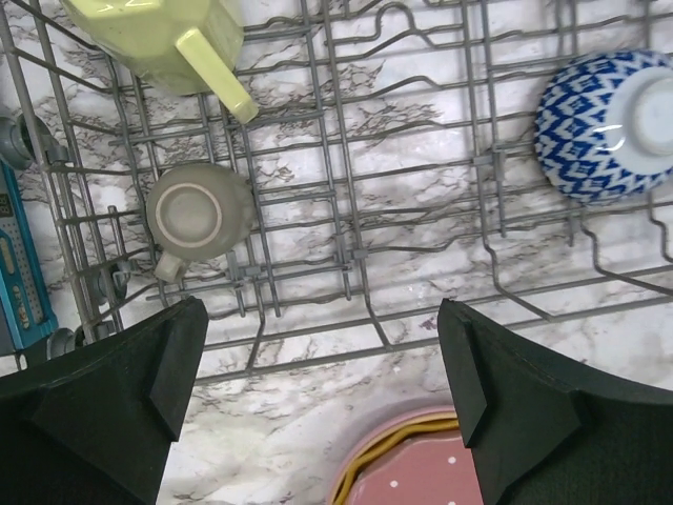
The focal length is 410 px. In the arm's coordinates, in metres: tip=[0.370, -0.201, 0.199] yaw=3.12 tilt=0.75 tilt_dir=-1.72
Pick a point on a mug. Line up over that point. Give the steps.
Mug: at (200, 204)
Spot straight below the gripper: (304, 251)
Error right in the picture: about -0.065 m
Error up in the picture: about 0.038 m
Picture right, in the arm's axes = (cos(yaw), sin(yaw)) = (cos(3.12), sin(3.12)) = (-1.000, 0.022)
Picture up, in the arm's axes = (-sin(yaw), cos(yaw)) = (-0.022, -1.000)
Move = error right * picture right + error up * picture up = -0.065 * (-1.000, 0.022) + 0.038 * (-0.022, -1.000) = (0.064, -0.039) m
New position = tip + move = (0.370, -0.201) + (0.064, -0.039) = (0.434, -0.240) m
Distance to move = sqrt(0.064^2 + (-0.039)^2) = 0.075 m
Lined up already (within 0.02 m)? 0.075 >= 0.02, so no
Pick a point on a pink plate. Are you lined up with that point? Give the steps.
Pink plate: at (428, 470)
Spot straight below the gripper: (304, 251)
Error right in the picture: about 0.093 m
Error up in the picture: about -0.167 m
Picture right, in the arm's axes = (cos(yaw), sin(yaw)) = (cos(3.12), sin(3.12)) = (-1.000, 0.022)
Picture up, in the arm's axes = (-sin(yaw), cos(yaw)) = (-0.022, -1.000)
Move = error right * picture right + error up * picture up = 0.093 * (-1.000, 0.022) + (-0.167) * (-0.022, -1.000) = (-0.089, 0.169) m
New position = tip + move = (0.370, -0.201) + (-0.089, 0.169) = (0.281, -0.032) m
Distance to move = sqrt((-0.089)^2 + 0.169^2) = 0.191 m
Lined up (within 0.02 m)? 0.191 >= 0.02, so no
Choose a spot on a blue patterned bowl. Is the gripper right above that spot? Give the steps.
Blue patterned bowl: at (604, 121)
Spot straight below the gripper: (304, 251)
Error right in the picture: about 0.198 m
Error up in the picture: about 0.093 m
Picture right, in the arm's axes = (cos(yaw), sin(yaw)) = (cos(3.12), sin(3.12)) = (-1.000, 0.022)
Picture up, in the arm's axes = (-sin(yaw), cos(yaw)) = (-0.022, -1.000)
Move = error right * picture right + error up * picture up = 0.198 * (-1.000, 0.022) + 0.093 * (-0.022, -1.000) = (-0.200, -0.089) m
New position = tip + move = (0.370, -0.201) + (-0.200, -0.089) = (0.170, -0.290) m
Distance to move = sqrt((-0.200)^2 + (-0.089)^2) = 0.219 m
Lined up (within 0.02 m)? 0.219 >= 0.02, so no
